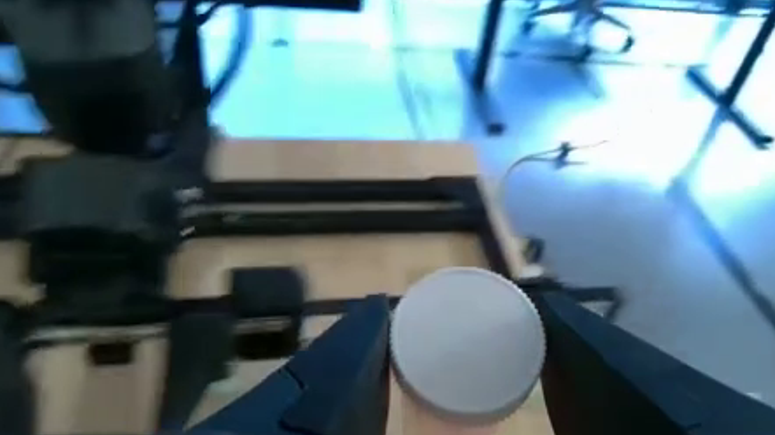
**Question:** To pick up the white cap, how wide is it across (cm)? Tell me briefly.
**Answer:** About 2.6 centimetres across.

**Question:** Give the depth of the white cap relative to the camera. Use cm. Tell me briefly.
**Answer:** Roughly 9.7 centimetres from the viewpoint.

